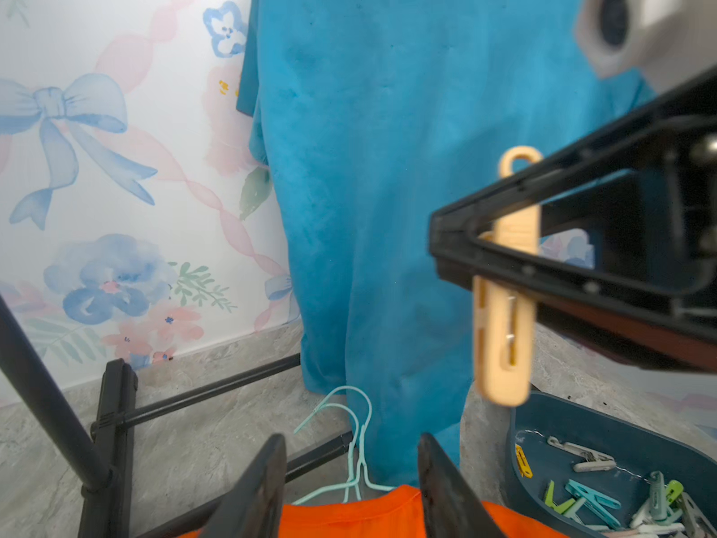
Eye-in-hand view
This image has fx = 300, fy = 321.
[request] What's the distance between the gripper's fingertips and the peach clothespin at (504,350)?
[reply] 5.4 centimetres away.
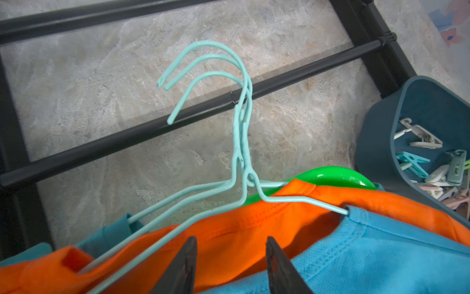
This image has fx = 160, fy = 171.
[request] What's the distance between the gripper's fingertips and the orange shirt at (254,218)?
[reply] 2.6 centimetres away.
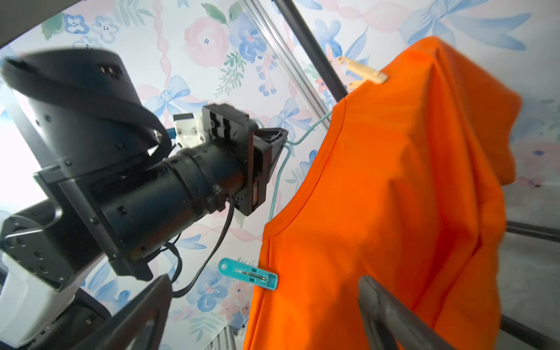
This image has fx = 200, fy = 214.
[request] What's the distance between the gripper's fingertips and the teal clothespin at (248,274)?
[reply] 8.2 centimetres away.
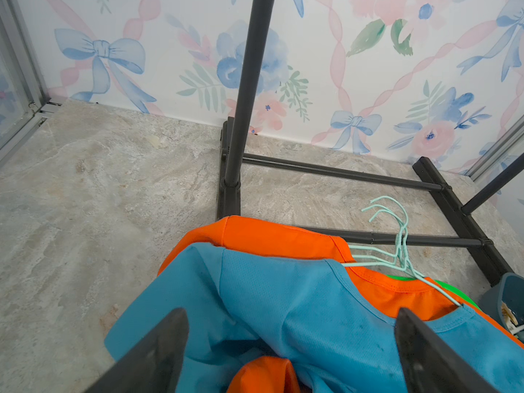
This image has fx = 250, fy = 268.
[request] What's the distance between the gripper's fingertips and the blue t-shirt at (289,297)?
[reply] 13.0 centimetres away.
